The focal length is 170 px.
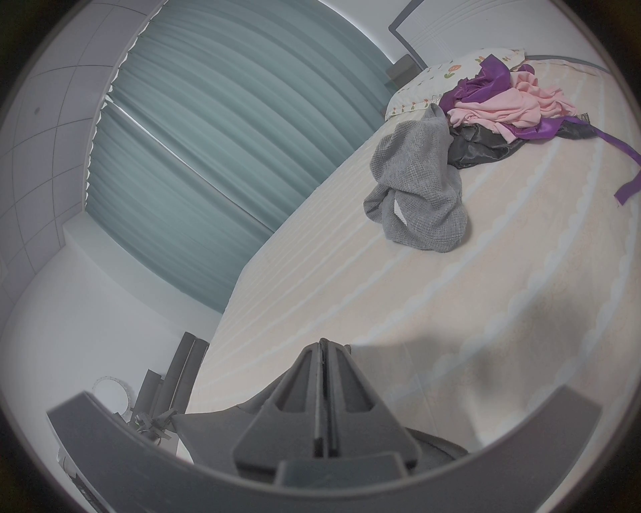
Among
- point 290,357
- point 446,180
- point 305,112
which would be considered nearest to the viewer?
point 446,180

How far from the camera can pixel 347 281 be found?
301 mm

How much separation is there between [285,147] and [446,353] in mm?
1449

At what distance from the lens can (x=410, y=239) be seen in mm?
217

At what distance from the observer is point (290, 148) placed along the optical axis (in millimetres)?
1180

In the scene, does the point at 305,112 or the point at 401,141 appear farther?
the point at 305,112

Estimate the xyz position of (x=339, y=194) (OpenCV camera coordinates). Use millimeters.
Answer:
(72, -239, 641)

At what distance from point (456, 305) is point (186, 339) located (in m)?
2.56

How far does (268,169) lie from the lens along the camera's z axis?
49.65 inches

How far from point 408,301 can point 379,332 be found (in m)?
0.05

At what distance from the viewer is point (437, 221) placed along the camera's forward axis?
0.542 ft

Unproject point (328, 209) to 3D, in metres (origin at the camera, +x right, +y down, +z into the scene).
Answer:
(0.030, -0.171, 0.620)

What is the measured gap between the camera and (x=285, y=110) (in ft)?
3.35

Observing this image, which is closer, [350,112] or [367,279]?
[367,279]

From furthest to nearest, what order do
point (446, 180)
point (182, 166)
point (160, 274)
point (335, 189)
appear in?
point (160, 274)
point (182, 166)
point (335, 189)
point (446, 180)

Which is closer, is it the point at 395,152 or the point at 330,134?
the point at 395,152

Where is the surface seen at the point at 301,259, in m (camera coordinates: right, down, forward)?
(-0.055, 0.009, 0.521)

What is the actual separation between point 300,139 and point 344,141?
1.101 feet

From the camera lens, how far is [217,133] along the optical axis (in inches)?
41.57

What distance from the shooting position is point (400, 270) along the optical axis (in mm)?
226

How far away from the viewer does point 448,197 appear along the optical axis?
0.16m

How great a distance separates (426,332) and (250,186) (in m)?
1.52

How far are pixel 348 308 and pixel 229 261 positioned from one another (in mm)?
1831
